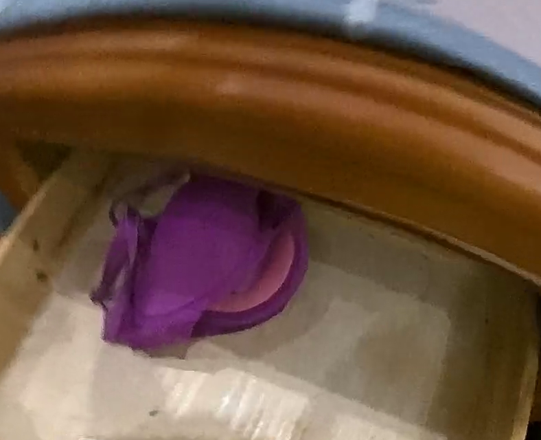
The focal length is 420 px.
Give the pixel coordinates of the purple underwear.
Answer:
(202, 283)

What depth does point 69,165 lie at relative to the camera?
1.040 feet

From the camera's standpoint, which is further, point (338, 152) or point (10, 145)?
point (10, 145)

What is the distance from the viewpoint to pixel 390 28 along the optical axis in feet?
0.326

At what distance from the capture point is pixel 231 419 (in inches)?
10.10

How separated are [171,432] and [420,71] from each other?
0.841ft

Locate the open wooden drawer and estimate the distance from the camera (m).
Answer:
(511, 414), 0.198 m

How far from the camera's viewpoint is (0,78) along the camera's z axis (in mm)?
140

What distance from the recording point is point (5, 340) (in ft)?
0.894

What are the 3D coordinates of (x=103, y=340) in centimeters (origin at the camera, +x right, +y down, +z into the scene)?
(-12.5, 8.8, 28.9)

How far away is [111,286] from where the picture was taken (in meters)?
0.301

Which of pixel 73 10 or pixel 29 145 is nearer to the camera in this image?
pixel 73 10

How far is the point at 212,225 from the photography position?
25.2cm

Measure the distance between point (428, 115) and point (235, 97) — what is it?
2.06 inches

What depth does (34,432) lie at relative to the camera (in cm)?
24.4

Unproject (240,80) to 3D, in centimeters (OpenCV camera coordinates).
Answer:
(-0.7, -4.0, 11.5)

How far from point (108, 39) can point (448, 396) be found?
0.290 meters

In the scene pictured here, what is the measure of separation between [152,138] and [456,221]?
4.28 inches

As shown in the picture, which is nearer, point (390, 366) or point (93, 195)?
point (390, 366)
